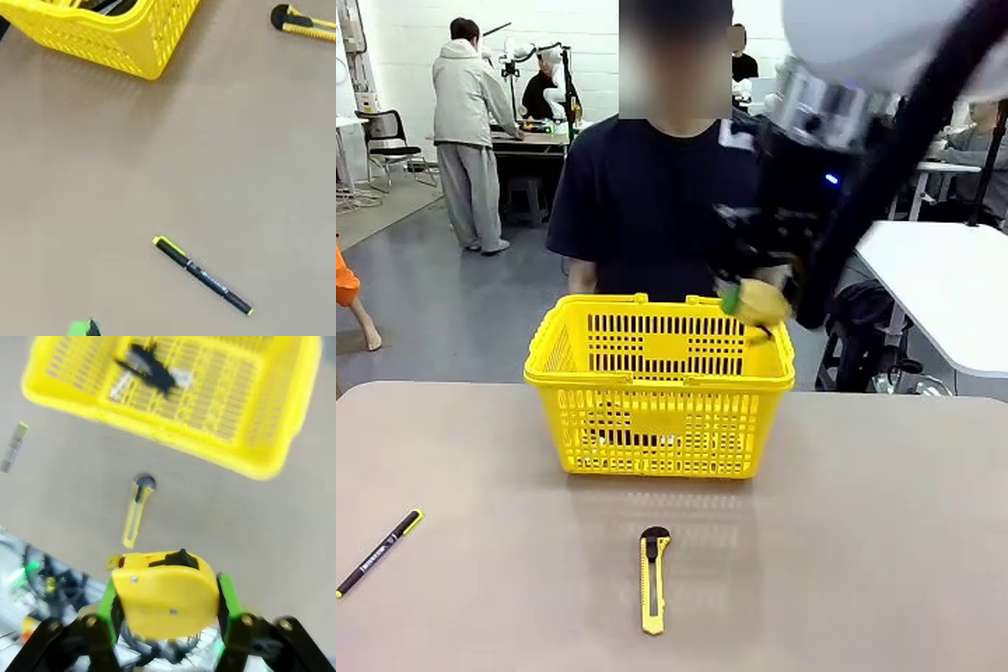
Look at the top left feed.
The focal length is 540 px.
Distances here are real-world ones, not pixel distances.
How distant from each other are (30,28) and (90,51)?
0.082 m

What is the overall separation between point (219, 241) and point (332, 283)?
13.0 cm

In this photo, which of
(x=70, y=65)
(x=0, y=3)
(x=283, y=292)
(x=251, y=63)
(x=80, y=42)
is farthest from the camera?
(x=70, y=65)

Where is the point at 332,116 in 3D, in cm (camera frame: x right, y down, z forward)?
(19.0, -6.0, 60.0)

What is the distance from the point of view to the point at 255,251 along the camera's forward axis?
57.1 cm

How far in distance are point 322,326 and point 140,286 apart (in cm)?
20.2

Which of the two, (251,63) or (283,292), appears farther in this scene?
(251,63)

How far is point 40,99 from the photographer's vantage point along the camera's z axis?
0.681 meters

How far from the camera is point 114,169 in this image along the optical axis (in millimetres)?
631

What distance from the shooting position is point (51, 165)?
2.130ft

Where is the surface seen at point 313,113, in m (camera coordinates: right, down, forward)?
(0.168, -0.064, 0.605)

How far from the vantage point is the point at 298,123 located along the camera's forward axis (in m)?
0.605

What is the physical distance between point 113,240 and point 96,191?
6.2cm

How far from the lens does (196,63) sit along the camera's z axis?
654mm

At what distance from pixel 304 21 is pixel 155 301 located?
1.242 ft

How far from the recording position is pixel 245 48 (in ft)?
2.124

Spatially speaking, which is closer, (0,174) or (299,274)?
(299,274)

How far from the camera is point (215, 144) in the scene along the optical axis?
24.27 inches

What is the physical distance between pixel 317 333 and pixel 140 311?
0.193 m

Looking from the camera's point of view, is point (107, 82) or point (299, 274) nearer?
point (299, 274)

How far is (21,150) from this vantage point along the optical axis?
66.4 centimetres

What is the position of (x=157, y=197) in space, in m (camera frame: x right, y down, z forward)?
(-0.012, 0.034, 0.611)

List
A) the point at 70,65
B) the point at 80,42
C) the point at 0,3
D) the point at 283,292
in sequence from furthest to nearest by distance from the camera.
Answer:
the point at 70,65 → the point at 80,42 → the point at 283,292 → the point at 0,3
